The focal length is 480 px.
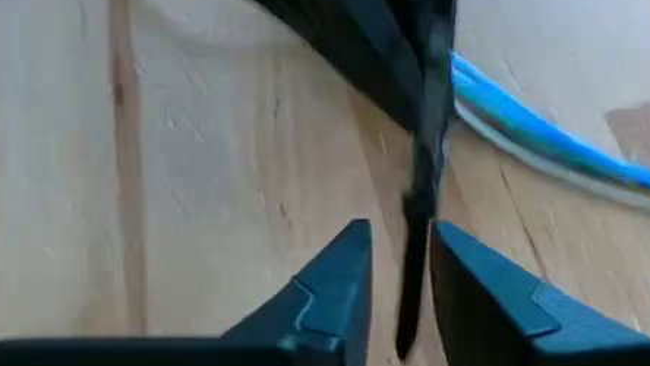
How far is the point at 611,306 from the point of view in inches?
5.47

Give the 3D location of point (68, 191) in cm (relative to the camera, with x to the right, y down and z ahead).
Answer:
(-9.0, 0.3, 17.3)

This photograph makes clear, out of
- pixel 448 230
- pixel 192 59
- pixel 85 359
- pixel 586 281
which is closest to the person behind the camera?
pixel 85 359

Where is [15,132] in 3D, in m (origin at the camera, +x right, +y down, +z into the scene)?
(-0.115, -0.019, 0.184)

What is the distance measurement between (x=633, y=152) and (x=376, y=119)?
0.292 ft

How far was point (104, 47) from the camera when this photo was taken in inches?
7.63

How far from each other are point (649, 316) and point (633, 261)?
0.055 ft

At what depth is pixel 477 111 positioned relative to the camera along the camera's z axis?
0.541 ft

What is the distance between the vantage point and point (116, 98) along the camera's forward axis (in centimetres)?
18.5

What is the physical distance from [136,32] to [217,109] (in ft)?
0.17

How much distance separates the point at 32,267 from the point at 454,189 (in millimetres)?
142

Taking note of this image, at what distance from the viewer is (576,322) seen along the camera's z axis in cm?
6.0

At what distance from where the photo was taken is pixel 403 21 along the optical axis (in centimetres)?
10.6

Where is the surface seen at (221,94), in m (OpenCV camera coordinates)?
(-0.038, -0.033, 0.180)

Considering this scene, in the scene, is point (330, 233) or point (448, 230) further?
point (330, 233)

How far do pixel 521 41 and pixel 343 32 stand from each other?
9.8 centimetres

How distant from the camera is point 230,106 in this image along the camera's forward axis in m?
0.18

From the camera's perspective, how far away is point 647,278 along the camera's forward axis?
140 mm

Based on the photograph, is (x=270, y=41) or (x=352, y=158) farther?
(x=270, y=41)

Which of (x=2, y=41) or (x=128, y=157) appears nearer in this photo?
(x=128, y=157)

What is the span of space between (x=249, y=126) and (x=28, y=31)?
10.7cm

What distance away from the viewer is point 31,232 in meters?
0.17

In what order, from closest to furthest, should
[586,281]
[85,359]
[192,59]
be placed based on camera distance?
1. [85,359]
2. [586,281]
3. [192,59]
